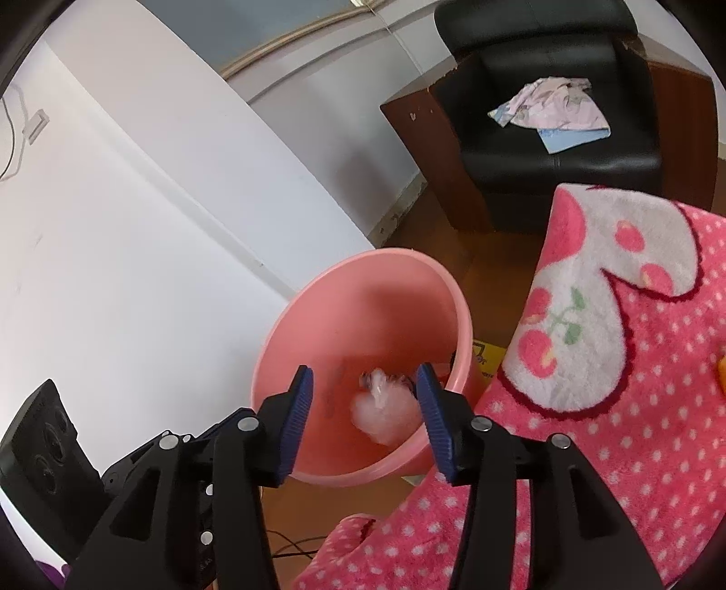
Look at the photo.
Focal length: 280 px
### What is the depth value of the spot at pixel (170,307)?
About 69.4 cm

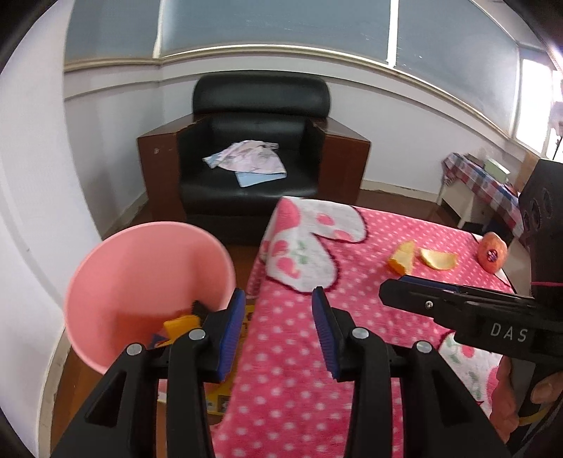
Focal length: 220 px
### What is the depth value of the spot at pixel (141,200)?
About 121.0 cm

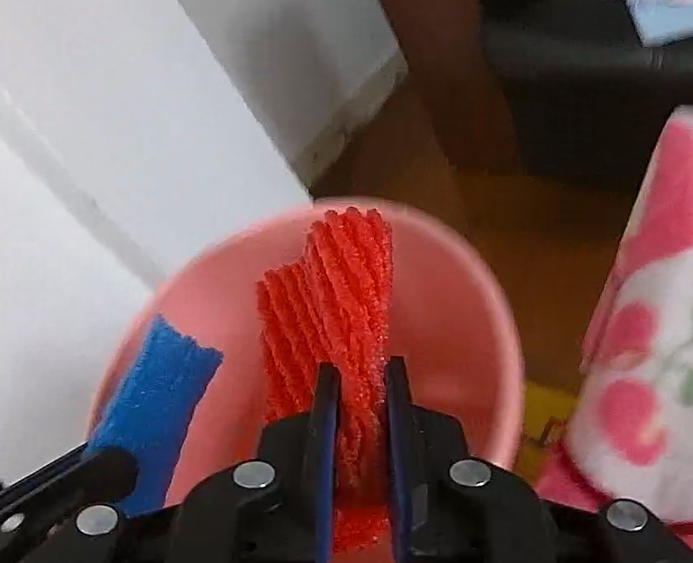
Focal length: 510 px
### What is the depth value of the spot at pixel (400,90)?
About 131.8 cm

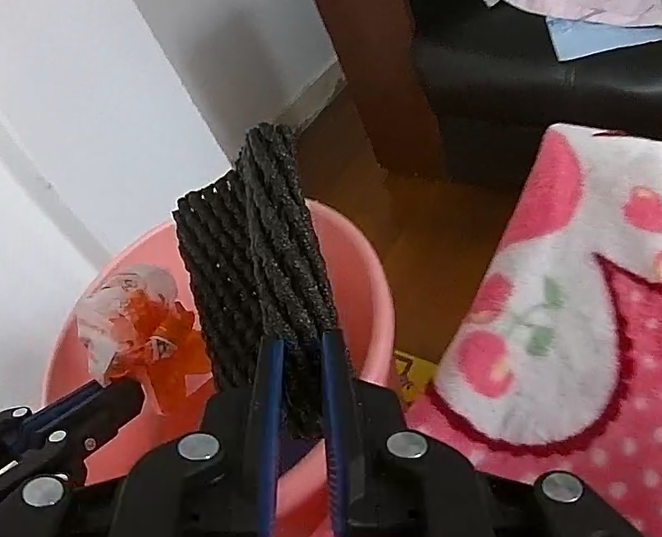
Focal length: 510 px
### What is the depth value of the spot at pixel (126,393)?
About 19.6 cm

